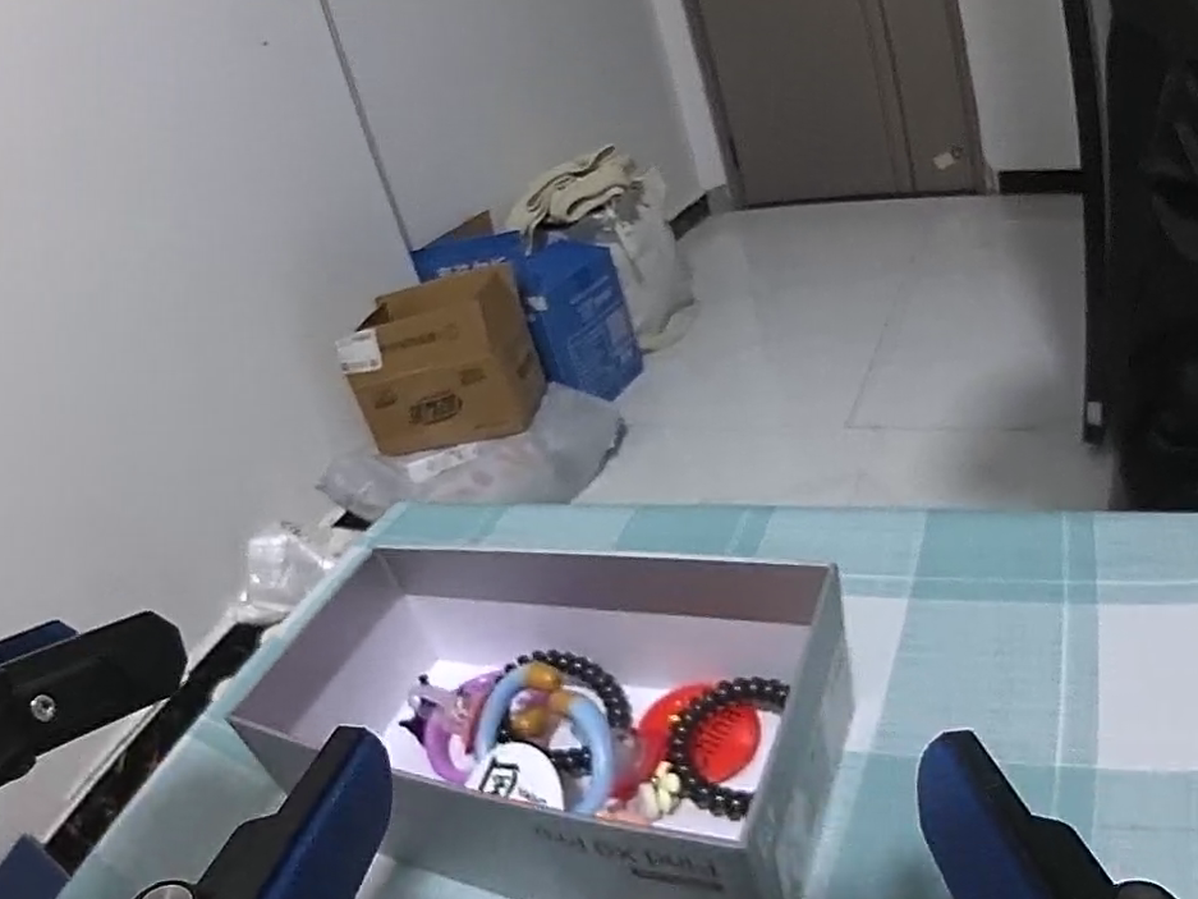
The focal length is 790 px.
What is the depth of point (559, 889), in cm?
20.2
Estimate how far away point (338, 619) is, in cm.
27.6
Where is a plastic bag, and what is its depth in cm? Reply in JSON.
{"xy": [542, 464], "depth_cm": 116.3}
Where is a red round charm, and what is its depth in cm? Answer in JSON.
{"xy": [726, 742], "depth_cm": 24.9}
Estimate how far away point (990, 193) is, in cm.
211.9
